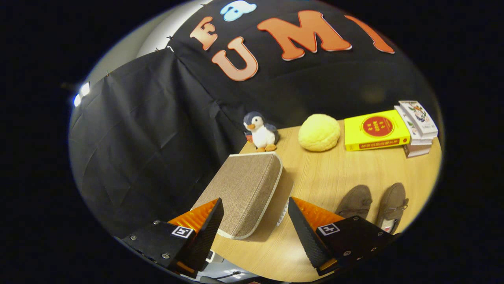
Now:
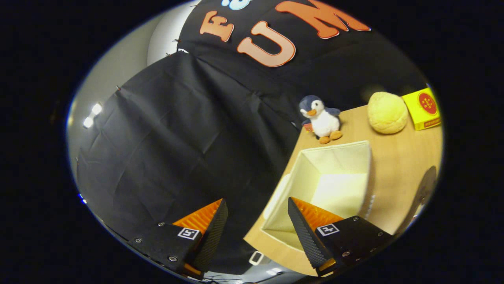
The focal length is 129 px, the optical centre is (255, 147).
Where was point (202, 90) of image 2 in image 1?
[172, 91]
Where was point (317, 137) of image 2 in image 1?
[256, 147]
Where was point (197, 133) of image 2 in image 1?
[158, 129]
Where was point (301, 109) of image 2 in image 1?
[244, 123]
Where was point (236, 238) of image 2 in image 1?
hidden
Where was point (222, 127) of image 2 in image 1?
[180, 127]
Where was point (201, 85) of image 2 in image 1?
[173, 85]
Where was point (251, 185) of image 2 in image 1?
[197, 183]
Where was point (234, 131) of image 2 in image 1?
[190, 132]
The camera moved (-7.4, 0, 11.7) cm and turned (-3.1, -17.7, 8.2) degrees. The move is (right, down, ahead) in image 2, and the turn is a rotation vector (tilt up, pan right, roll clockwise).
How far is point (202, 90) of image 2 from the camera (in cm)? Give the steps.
In image 1: (172, 91)
Lens distortion: too large to triangulate
Estimated depth ≈ 79.3 cm
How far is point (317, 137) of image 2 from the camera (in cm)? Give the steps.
In image 1: (256, 147)
Lens distortion: too large to triangulate
Estimated depth ≈ 54.6 cm
